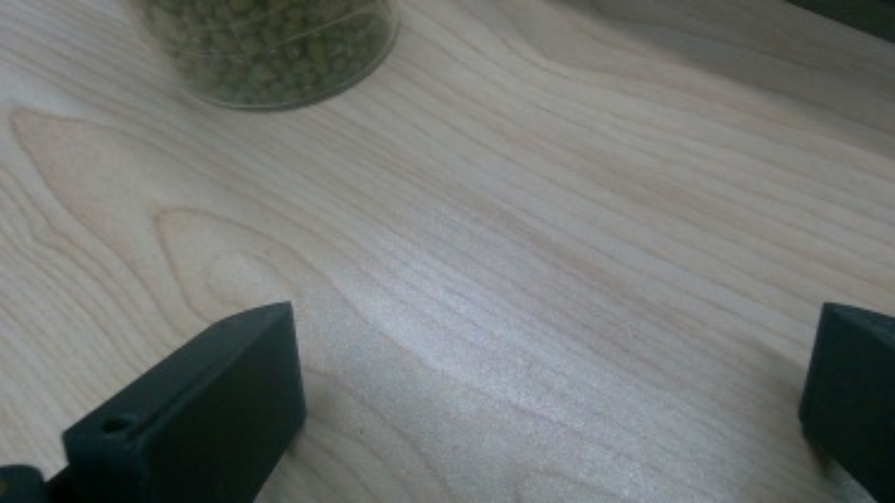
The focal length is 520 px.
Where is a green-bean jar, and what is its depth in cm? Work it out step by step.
Position in the image: (270, 48)
Opposite edges: (168, 56), (385, 56)
Size in pixels = 385 - 168 = 217 px
Actual size ≈ 4.5 cm
Depth = focal length · actual size / size in pixels = 520 · 4.5 / 217 = 10.8 cm
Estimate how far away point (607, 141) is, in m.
0.113
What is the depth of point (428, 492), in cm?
8.0
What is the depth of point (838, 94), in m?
0.119
